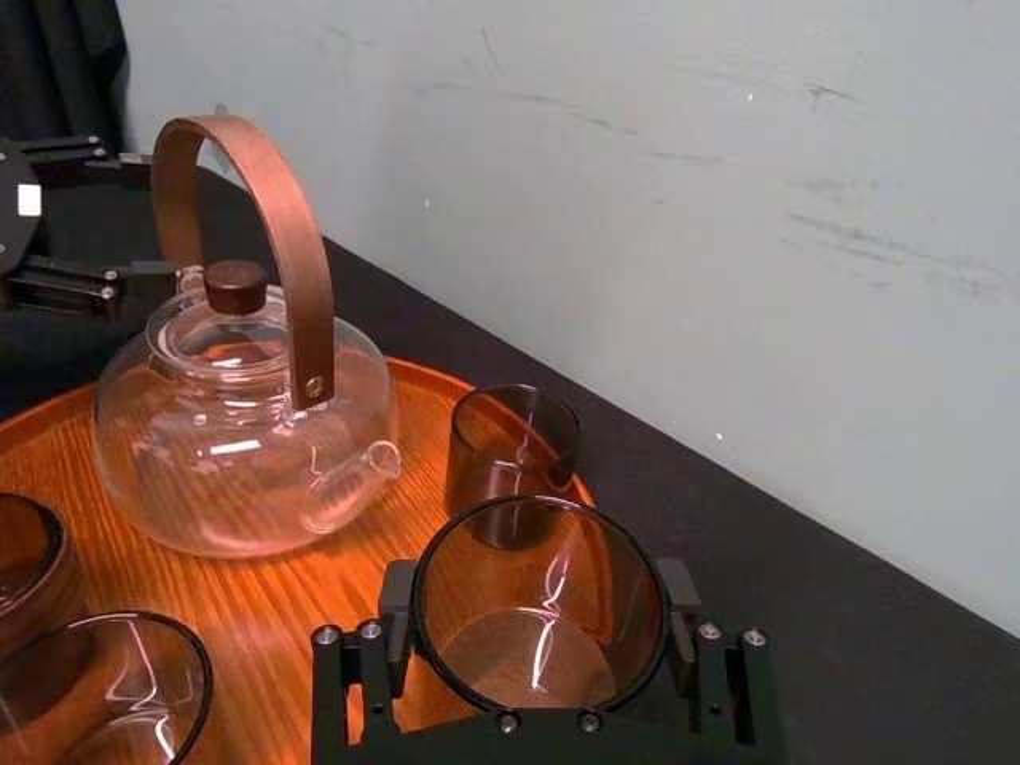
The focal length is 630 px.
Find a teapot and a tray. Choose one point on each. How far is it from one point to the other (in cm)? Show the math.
Teapot: at (246, 413), depth ≈ 26.5 cm
Tray: at (252, 612), depth ≈ 27.6 cm
Offset in the image plane ≈ 8.9 cm
Depth offset = 27.6 - 26.5 = 1.1 cm
Distance = √(offset in the image plane² + depth offset²) = √(8.9² + 1.1²) = 9.0 cm
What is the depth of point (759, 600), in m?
0.324
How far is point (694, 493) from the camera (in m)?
0.387
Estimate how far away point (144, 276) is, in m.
0.289
